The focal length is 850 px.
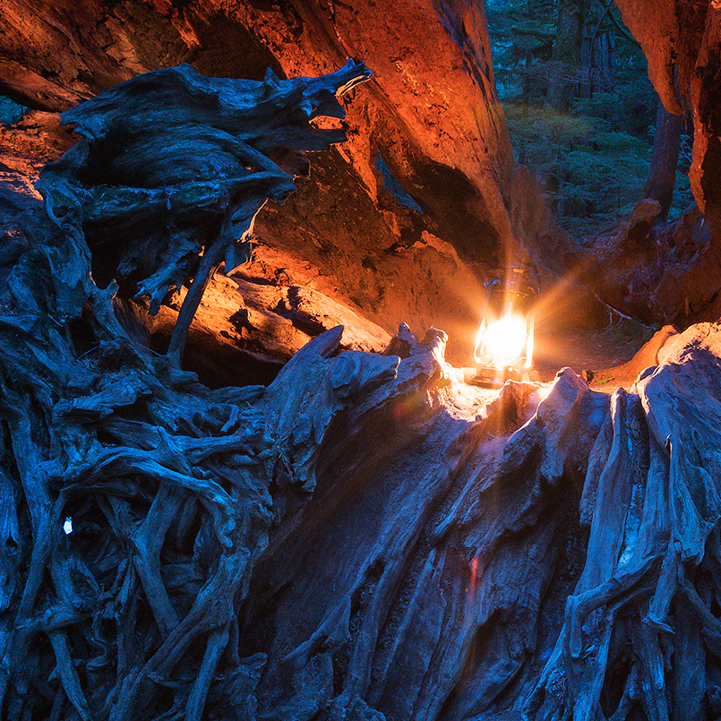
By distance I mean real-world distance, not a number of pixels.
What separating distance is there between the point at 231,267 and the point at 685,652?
2.86 meters

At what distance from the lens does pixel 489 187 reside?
7276mm

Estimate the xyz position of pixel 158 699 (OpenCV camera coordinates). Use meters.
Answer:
(-0.72, 1.24, 3.21)

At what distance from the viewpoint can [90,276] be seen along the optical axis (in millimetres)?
3848

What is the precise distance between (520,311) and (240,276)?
9.62 ft

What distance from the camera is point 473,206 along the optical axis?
738cm

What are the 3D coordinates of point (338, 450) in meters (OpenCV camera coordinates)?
(-0.09, 0.42, 3.97)

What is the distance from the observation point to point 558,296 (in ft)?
29.1

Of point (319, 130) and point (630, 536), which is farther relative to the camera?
point (319, 130)

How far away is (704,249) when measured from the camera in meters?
7.04

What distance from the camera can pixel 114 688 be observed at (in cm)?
312

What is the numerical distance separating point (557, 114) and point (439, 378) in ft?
25.3

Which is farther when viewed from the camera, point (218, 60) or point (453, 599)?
point (218, 60)

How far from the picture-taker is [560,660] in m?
3.05

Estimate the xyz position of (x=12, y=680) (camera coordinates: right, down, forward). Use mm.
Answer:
(-1181, 1107, 3097)

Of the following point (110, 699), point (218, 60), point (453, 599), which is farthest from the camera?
point (218, 60)

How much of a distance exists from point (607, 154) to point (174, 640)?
9626 millimetres

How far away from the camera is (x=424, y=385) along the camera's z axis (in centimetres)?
439

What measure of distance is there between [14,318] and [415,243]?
181 inches

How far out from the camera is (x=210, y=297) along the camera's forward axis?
15.5 feet

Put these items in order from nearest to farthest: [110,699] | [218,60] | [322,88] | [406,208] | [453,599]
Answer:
[110,699] → [453,599] → [322,88] → [218,60] → [406,208]

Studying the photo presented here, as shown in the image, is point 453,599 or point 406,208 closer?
point 453,599

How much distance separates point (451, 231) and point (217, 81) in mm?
3582
